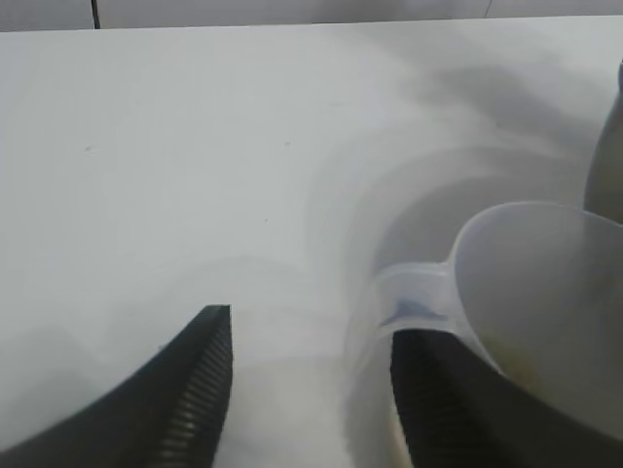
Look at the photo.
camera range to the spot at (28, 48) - 0.295 m
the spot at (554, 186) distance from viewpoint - 0.289 m
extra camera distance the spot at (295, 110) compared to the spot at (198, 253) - 0.094 m
